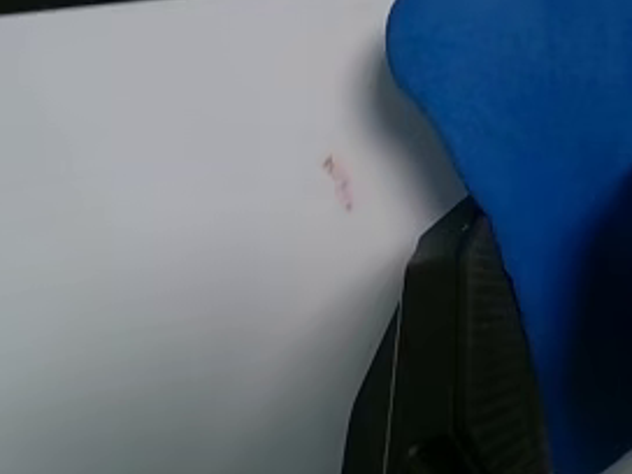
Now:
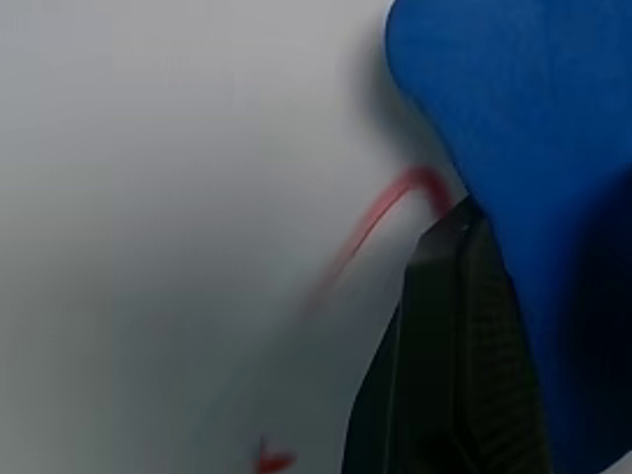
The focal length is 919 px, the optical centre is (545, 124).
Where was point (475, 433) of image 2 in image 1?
on the gripper
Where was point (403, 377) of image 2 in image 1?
on the gripper
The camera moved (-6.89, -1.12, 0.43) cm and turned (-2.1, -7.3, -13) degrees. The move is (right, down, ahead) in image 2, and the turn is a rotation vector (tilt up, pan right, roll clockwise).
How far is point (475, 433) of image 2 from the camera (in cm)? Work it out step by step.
In image 1: it moves with the camera, so can't triangulate
Depth by eye ~ 8.8 cm
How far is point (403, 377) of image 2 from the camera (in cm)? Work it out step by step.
In image 1: it moves with the camera, so can't triangulate
Depth by eye ~ 9.3 cm
